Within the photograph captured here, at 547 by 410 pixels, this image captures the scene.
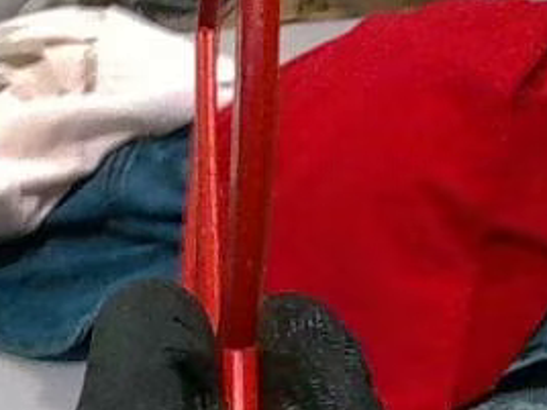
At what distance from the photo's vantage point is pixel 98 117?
16.08 inches

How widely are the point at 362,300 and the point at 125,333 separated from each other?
20.9 centimetres

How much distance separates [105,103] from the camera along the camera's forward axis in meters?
0.41

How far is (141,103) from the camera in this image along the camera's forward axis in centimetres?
42.3

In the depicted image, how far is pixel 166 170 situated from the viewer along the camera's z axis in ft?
1.37

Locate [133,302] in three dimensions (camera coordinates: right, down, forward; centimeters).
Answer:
(-1.3, 0.9, 7.6)

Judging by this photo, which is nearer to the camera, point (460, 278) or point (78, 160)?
point (460, 278)

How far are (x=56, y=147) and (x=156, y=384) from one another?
34.7cm

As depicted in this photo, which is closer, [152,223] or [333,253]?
[333,253]

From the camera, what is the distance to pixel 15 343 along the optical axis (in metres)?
0.34

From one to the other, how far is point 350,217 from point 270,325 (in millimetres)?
215

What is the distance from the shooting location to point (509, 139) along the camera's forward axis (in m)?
0.31

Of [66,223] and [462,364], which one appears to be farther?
[66,223]

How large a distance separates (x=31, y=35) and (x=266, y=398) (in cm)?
49.2

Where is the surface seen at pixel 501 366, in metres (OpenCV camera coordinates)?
(0.074, 0.053, 0.279)

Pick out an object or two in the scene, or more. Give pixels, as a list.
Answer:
- hanger [237,72]

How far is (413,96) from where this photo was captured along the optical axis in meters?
0.32

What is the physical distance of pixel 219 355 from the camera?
7.8cm
